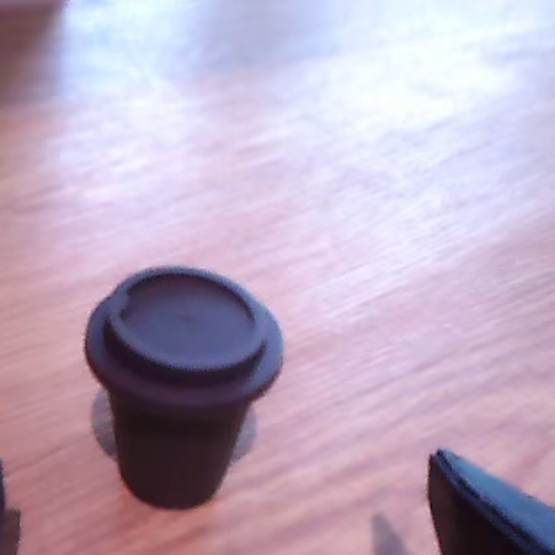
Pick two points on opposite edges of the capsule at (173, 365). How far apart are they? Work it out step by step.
Real size ≈ 4.6 cm
Edges: (117, 471), (221, 277)
Size in the image = √((221 - 117)² + (471 - 277)²) = 220 px
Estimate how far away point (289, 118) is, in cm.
32.3
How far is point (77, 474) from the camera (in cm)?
16.9
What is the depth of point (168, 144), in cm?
29.6
